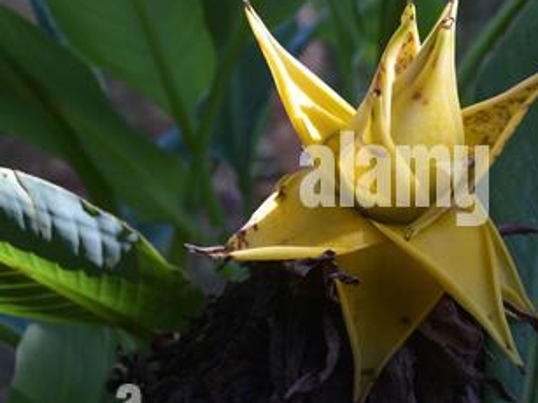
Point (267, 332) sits 102 cm from the camera.
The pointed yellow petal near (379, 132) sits 99 cm from the camera.
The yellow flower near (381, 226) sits 100 cm from the camera.
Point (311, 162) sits 101 cm from the camera.
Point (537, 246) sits 128 cm from the camera.
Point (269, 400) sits 100 cm from the camera.
